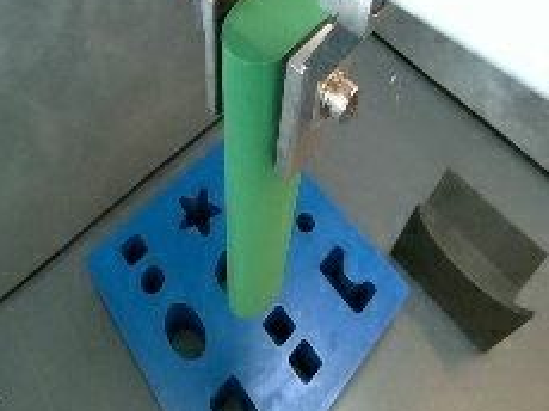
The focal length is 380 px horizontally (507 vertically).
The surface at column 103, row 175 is 28 millimetres above the table.
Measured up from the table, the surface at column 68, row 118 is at 77 millimetres.
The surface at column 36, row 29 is 134 millimetres above the table.
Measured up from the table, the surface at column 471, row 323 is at 17 millimetres.
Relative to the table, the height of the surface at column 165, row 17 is 98 millimetres.
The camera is 381 millimetres above the table.
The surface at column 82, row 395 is 0 millimetres above the table.
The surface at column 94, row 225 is 0 millimetres above the table.
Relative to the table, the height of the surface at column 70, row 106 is 83 millimetres.
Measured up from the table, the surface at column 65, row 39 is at 120 millimetres.
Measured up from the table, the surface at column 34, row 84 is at 106 millimetres.
